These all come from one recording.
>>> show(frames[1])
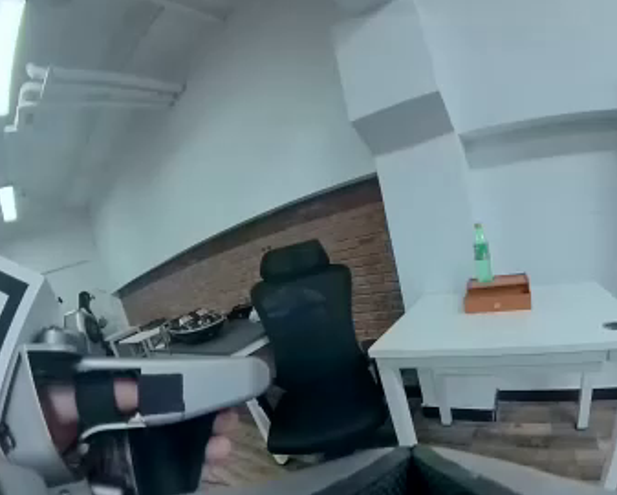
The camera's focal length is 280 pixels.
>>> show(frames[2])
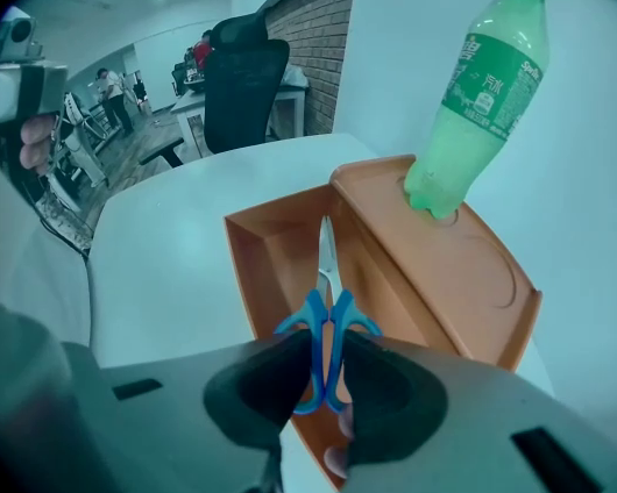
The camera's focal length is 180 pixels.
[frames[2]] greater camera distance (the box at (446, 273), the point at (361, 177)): The point at (361, 177)
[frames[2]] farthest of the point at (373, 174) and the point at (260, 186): The point at (260, 186)
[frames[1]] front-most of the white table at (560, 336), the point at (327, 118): The white table at (560, 336)
